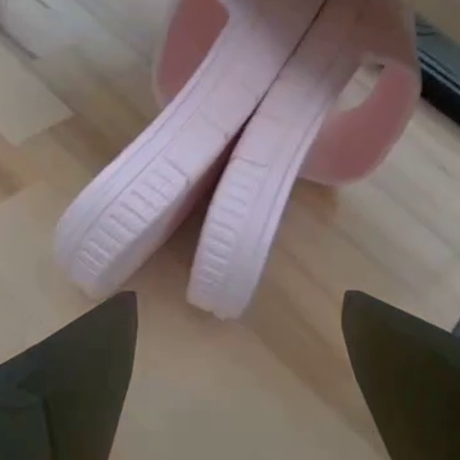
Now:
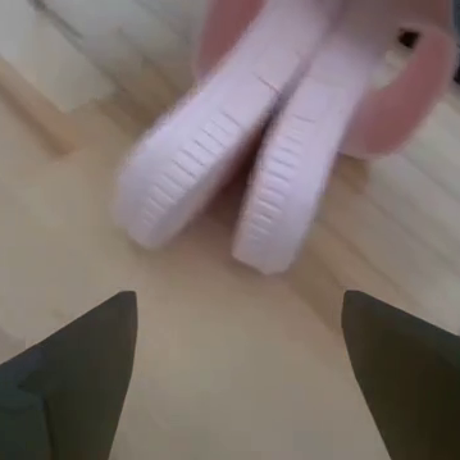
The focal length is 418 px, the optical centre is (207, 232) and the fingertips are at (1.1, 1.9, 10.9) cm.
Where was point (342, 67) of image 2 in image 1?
[298, 102]
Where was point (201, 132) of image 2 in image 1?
[143, 185]
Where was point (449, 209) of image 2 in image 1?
[417, 236]
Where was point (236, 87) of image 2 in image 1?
[183, 133]
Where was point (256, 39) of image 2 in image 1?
[207, 76]
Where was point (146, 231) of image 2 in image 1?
[91, 280]
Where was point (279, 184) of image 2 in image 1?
[227, 236]
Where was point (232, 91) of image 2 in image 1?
[179, 137]
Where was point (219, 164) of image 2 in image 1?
[162, 218]
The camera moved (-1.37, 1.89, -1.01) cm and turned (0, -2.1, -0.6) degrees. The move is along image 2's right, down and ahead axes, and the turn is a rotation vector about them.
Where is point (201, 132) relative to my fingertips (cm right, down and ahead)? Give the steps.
Match in image 1: (143, 185)
Lens distortion: small
Without the rotation = (143, 185) rotated by (0, 2.1, 0.6) degrees = (159, 185)
Shift in y = 185 - 132 = 53 px
Pixels from centre = 185 - 232 = -47 px
Depth = (focal length * move down - pixels from centre * move ahead) / shift = (418 * 1.89 - (-47) * (-1.01)) / 53 = (790.02 - 47.47) / 53 = 742.55 / 53 = 14.0 cm
Right of the camera = (x - centre x) * depth / focal length = (201 - 207) * 14.0 / 418 = -0.2 cm
Down from the camera = (y - centre y) * depth / focal length = (132 - 232) * 14.0 / 418 = -3.3 cm
From the fingertips = (right, down, depth) - fingertips = (-0.2, -3.3, 14.0) - (1.1, 1.9, 10.9) = (-1.3, -5.2, 3.1) cm
Between the fingers? no
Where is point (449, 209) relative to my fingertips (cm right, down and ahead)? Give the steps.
Match in image 1: (417, 236)
Lens distortion: small
Without the rotation = (417, 236) rotated by (0, 2.1, 0.6) degrees = (437, 238)
Shift in y = 238 - 209 = 29 px
Pixels from centre = 238 - 232 = 6 px
Depth = (focal length * move down - pixels from centre * move ahead) / shift = (418 * 1.89 - 6 * (-1.01)) / 29 = (790.02 - (-6.06)) / 29 = 796.08 / 29 = 27.5 cm
Right of the camera ~ 16.1 cm
Down from the camera ~ -1.6 cm
From the fingertips = (right, down, depth) - fingertips = (16.1, -1.6, 27.5) - (1.1, 1.9, 10.9) = (15.0, -3.5, 16.6) cm
Between the fingers? no
